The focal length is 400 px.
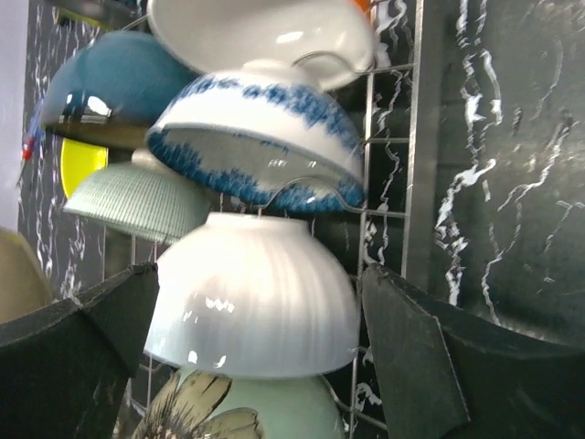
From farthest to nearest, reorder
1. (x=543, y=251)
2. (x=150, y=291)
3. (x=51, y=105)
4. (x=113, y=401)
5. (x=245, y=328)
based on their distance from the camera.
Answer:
(x=51, y=105) > (x=543, y=251) > (x=245, y=328) > (x=150, y=291) > (x=113, y=401)

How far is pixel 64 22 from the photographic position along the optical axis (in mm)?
585

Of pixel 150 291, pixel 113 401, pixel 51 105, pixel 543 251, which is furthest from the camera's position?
pixel 51 105

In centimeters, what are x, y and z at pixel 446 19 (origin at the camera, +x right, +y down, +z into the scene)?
(9.3, -12.1, 24.4)

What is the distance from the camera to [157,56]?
24.2cm

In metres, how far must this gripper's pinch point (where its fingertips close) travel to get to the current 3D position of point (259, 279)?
0.021

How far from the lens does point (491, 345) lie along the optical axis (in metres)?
0.072

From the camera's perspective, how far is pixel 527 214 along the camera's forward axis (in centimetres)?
21.5

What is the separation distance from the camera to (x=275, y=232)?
0.620ft

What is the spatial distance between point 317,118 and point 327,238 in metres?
0.136

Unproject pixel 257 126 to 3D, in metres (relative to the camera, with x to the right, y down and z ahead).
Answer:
(-0.014, -0.037, 0.158)

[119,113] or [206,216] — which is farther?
[206,216]

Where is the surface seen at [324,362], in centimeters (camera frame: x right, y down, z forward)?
(1.3, 6.2, 17.2)

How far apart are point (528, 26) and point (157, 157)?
0.702 ft

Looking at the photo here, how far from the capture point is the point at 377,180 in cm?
27.0

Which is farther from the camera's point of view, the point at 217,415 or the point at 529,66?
the point at 529,66

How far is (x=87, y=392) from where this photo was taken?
0.090 metres

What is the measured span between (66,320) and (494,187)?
219 mm

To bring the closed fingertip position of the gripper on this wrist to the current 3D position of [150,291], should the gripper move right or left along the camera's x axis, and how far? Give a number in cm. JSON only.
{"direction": "left", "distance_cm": 3.6}

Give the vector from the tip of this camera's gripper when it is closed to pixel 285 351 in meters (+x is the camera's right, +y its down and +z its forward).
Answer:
(0.011, 0.035, 0.014)

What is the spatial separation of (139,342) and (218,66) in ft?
0.584

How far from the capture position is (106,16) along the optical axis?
0.330 metres

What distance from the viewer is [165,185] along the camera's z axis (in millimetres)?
257

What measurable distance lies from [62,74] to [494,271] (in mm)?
285

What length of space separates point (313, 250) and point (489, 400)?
0.444 feet

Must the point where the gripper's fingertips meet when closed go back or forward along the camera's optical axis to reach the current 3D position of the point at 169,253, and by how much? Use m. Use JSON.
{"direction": "forward", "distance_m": 0.048}

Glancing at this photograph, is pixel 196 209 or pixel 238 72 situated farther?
pixel 196 209
